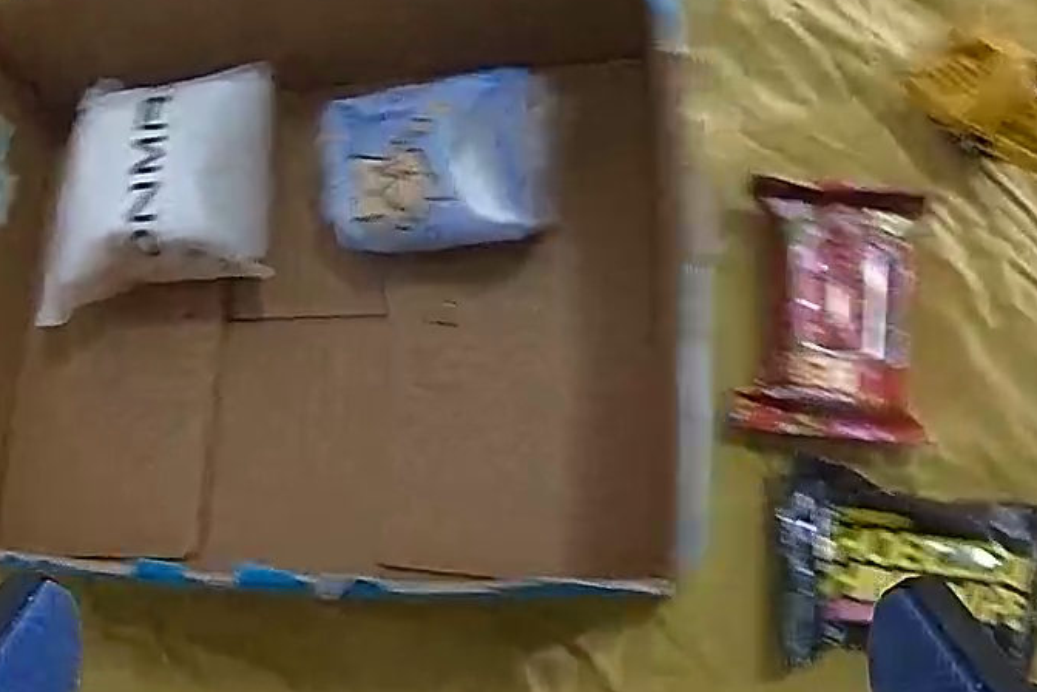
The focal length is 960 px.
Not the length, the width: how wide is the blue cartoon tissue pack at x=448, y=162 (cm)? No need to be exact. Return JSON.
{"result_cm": 7}

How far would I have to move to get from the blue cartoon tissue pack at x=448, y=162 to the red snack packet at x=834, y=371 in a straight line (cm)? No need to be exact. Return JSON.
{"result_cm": 18}

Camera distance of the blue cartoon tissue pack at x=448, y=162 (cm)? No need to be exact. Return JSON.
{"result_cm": 39}

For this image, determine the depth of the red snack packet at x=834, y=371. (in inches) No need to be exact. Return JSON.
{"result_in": 14}

